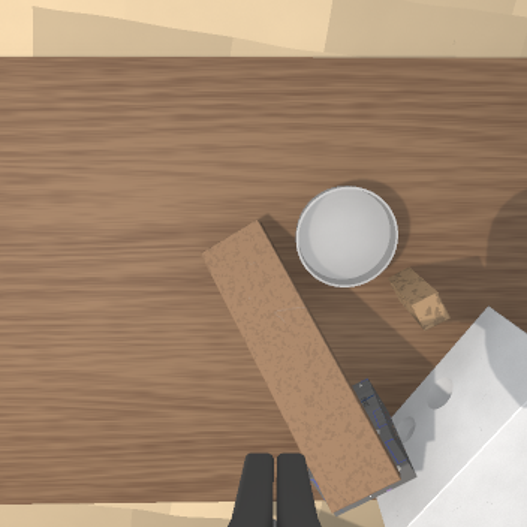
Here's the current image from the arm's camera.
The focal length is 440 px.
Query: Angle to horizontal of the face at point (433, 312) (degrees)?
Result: 0
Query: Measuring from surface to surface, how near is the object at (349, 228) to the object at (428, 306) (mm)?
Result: 11
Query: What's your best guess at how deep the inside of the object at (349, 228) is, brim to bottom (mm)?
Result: 11
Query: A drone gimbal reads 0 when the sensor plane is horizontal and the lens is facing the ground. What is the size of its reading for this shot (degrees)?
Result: 15
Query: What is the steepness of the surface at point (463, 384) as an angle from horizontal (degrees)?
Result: 90
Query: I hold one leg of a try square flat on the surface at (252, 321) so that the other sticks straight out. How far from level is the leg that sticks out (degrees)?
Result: 63
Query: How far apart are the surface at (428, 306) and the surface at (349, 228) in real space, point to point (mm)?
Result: 69
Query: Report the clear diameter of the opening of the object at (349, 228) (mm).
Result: 58
